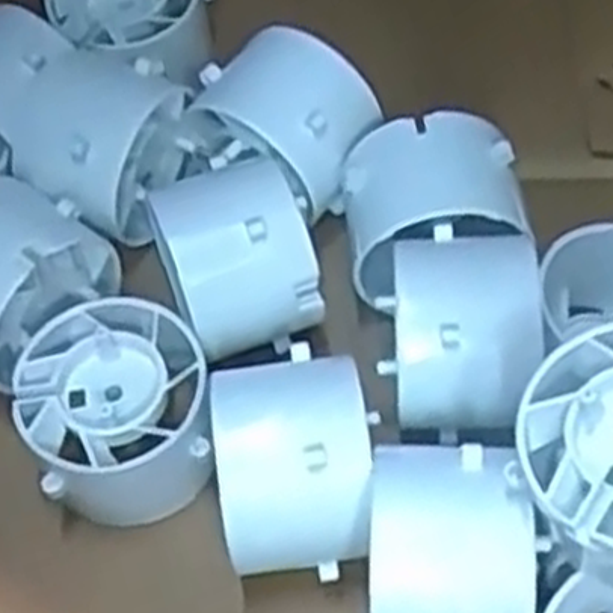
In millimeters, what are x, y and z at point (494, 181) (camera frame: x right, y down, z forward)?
(49, -32, 308)

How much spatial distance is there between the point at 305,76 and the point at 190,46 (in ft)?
0.200

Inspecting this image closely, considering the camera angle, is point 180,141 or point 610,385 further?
point 180,141

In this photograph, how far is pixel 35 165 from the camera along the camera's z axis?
0.329 metres

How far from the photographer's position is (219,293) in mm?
309

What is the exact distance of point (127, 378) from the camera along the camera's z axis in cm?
30.4

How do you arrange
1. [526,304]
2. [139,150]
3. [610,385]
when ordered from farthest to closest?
[139,150]
[526,304]
[610,385]

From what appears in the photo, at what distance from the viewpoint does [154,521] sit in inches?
12.30

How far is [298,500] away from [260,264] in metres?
0.064

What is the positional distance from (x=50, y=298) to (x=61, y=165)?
0.037 meters

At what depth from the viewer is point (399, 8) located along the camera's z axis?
54.3 cm

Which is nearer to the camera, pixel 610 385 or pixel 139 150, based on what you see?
pixel 610 385

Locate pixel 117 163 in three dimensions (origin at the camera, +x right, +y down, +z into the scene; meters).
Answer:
(-0.051, -0.039, 0.321)

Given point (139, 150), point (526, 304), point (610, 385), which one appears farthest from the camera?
point (139, 150)

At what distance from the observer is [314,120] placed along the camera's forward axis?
12.51 inches

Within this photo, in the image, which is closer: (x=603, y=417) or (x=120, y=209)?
(x=603, y=417)

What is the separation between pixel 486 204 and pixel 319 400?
0.068 metres

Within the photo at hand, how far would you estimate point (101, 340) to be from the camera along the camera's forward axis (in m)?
0.305

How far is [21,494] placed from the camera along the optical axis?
0.317 metres

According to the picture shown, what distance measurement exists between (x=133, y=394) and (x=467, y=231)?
9.4cm

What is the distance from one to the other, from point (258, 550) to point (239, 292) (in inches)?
2.63

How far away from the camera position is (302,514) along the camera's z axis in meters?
0.279

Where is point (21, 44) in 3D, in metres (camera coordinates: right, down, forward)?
(-0.081, -0.075, 0.339)
